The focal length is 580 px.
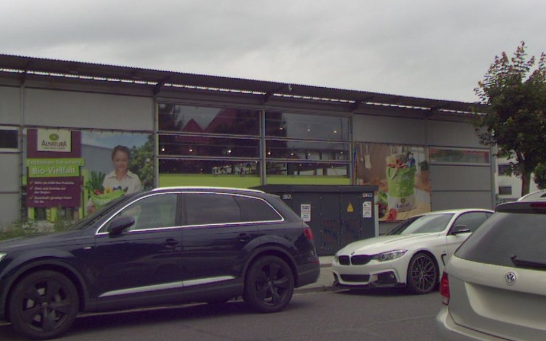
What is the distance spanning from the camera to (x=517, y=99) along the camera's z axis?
20.6 m

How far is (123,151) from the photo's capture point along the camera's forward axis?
16.6 meters

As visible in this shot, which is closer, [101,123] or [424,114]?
[101,123]

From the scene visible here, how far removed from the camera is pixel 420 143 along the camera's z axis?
2306 cm

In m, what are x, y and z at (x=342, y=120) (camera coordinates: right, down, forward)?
(2.48, -1.77, 21.43)

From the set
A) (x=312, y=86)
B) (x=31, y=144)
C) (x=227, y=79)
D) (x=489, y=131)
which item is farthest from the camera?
(x=489, y=131)

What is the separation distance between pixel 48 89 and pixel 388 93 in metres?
11.5

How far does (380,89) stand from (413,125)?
3252 mm

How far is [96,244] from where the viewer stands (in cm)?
683

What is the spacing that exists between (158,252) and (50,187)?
9.36 metres

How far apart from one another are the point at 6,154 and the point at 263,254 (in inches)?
388

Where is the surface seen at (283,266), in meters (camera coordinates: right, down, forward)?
(0.14, 1.31, 8.28)

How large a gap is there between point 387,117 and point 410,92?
1717mm

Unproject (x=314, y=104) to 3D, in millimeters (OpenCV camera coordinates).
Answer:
(1397, -2223, 20450)

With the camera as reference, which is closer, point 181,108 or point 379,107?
point 181,108

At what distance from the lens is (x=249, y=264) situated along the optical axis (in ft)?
25.9

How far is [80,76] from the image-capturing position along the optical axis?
15.8 m

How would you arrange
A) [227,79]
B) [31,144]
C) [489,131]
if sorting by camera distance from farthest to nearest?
[489,131] > [227,79] > [31,144]

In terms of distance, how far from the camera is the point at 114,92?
16542 millimetres

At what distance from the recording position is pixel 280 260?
321 inches

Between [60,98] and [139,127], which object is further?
[139,127]

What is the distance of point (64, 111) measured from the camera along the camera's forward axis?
15757 millimetres

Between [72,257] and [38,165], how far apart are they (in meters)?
9.54
